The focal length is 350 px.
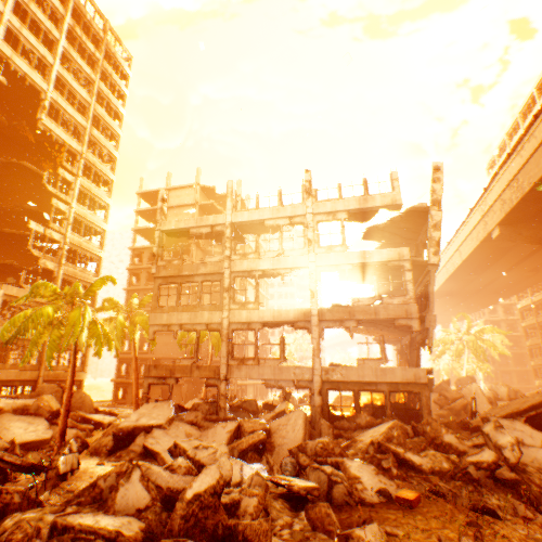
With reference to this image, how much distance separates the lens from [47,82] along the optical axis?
28.8 m

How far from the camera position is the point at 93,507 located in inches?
251

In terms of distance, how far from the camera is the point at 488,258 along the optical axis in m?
41.6

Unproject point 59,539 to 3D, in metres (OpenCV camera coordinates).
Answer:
(-3.06, 3.84, 4.86)

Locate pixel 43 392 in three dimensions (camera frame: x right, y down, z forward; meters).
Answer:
(-15.04, 8.00, 21.93)

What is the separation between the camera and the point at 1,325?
23721mm

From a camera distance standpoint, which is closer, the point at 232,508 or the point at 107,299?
the point at 232,508

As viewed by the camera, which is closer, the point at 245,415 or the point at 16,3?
the point at 245,415

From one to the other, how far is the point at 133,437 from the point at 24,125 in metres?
28.8

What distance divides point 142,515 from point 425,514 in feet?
20.1

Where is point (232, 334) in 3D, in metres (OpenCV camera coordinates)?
(-2.27, 3.54, 19.60)

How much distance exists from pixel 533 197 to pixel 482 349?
91.0ft

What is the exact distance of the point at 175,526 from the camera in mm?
5862

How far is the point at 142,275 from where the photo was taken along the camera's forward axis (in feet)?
159

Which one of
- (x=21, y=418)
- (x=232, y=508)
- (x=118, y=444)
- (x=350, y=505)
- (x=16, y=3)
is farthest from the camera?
(x=16, y=3)

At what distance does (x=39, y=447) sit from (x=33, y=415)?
10.6 feet

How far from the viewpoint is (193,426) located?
55.9ft

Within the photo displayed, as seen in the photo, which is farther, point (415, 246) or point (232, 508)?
point (415, 246)

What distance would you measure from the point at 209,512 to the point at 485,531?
5.84 metres

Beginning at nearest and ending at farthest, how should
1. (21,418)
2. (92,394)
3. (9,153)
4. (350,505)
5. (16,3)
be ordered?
1. (350,505)
2. (21,418)
3. (16,3)
4. (9,153)
5. (92,394)

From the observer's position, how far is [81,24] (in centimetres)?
3348

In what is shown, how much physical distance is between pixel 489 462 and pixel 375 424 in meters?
6.28

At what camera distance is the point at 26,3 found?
26.9 m
